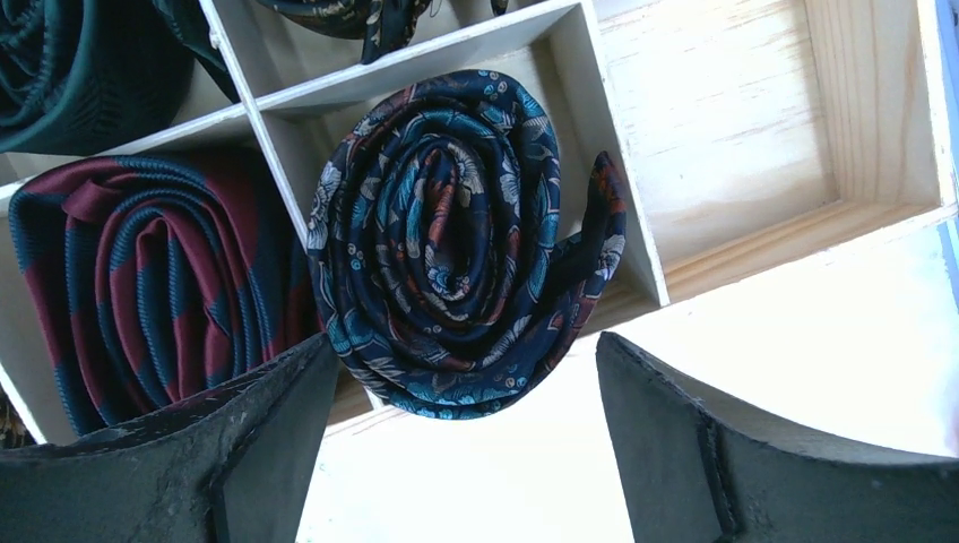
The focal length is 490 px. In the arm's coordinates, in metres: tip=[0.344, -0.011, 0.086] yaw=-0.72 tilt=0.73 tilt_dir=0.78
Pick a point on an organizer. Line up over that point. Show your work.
Organizer: pixel (760, 108)
Where the gripper would land: (466, 340)
Error right in the picture ≈ 0.131 m
Error up in the picture ≈ 0.084 m
Picture right, in the arm's axes = (cos(yaw), sin(yaw)) = (cos(-0.72), sin(-0.72)) = (0.752, -0.659)
Picture up, in the arm's axes = (-sin(yaw), cos(yaw)) = (0.659, 0.752)
Move = error right × picture right + error up × picture up = 0.131 × (0.752, -0.659) + 0.084 × (0.659, 0.752) = (0.154, -0.023) m
Goal = tip + move = (0.344, -0.011) + (0.154, -0.023) = (0.498, -0.034) m
Length of the move = √(0.154² + (-0.023)²) = 0.156 m
Lined up to begin with (within 0.02 m)? 0.156 ≥ 0.02, so no
